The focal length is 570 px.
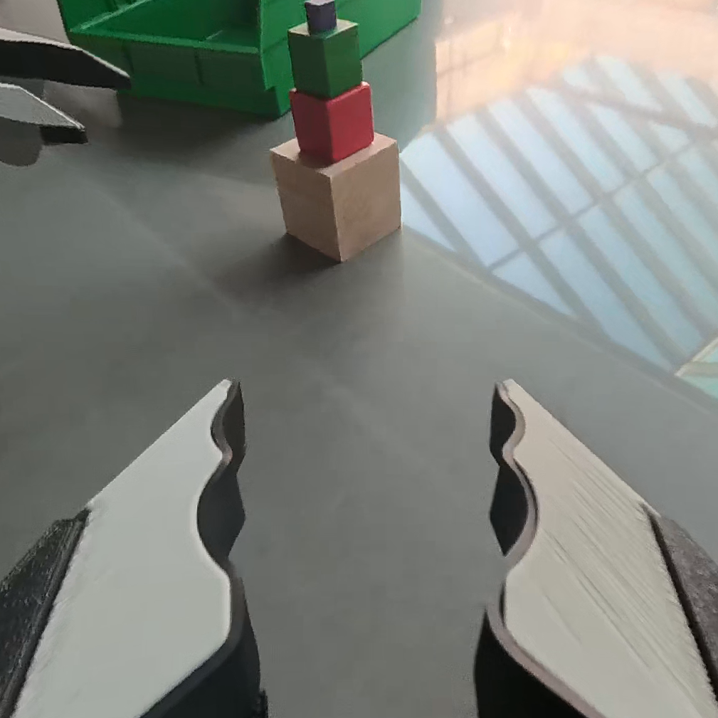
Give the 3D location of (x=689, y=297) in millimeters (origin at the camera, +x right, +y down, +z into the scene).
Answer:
(167, -27, 291)

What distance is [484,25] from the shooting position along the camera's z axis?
619 millimetres

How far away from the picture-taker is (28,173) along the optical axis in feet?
1.526

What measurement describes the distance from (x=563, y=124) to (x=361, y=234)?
0.678ft

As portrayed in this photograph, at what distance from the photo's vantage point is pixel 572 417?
241mm

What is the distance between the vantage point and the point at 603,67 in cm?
51.6

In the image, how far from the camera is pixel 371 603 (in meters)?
0.188

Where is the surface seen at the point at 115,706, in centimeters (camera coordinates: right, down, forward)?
(-2.7, 3.9, 6.0)

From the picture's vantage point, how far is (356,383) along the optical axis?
0.881 ft

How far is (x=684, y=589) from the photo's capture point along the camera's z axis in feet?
0.240

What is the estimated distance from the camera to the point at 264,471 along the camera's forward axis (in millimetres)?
235

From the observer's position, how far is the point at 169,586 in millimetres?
76

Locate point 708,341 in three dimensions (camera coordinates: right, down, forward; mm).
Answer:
(164, -5, 267)
